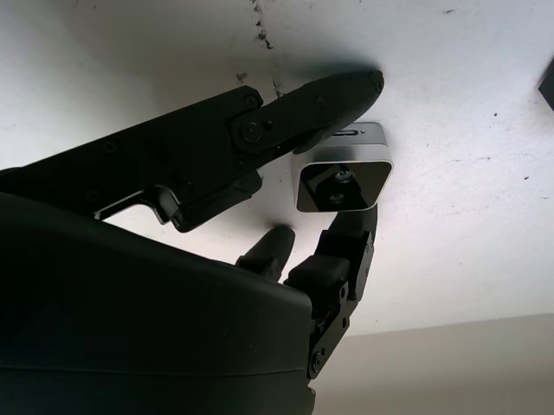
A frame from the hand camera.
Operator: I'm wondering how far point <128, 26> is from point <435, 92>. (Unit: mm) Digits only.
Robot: 122
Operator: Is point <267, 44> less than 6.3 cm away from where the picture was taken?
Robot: no
